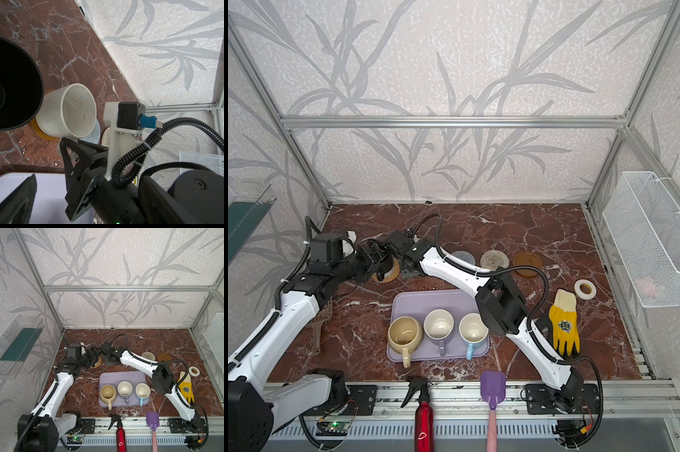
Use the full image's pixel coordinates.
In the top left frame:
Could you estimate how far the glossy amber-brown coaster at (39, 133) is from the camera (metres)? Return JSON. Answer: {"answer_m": 0.234}
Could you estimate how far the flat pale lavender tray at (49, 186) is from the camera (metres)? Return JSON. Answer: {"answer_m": 0.261}
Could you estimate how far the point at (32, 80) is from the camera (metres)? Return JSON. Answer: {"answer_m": 0.149}
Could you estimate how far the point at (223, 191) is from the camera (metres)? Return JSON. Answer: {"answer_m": 0.095}
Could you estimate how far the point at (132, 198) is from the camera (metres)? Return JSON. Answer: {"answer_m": 0.146}
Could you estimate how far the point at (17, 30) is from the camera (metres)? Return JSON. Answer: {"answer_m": 0.211}
